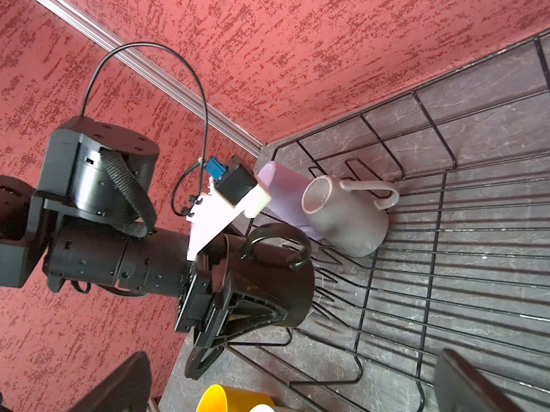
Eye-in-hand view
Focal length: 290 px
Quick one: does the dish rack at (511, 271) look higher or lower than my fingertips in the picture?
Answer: Higher.
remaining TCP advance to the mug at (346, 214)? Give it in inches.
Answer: 10.1 inches.
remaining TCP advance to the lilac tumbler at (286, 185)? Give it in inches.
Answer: 13.2 inches.
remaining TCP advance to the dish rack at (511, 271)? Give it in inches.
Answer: 6.8 inches.
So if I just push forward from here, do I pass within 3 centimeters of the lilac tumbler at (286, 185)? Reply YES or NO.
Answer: NO.
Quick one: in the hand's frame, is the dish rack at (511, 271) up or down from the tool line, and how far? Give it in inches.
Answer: Down: 3.9 inches.
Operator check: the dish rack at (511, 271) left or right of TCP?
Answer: Right.
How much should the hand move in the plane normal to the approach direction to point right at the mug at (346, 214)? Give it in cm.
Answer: Right: 7.0 centimeters, down: 8.3 centimeters.
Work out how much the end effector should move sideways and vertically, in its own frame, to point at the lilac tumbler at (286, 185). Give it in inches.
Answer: Left: 0.3 inches, down: 3.2 inches.
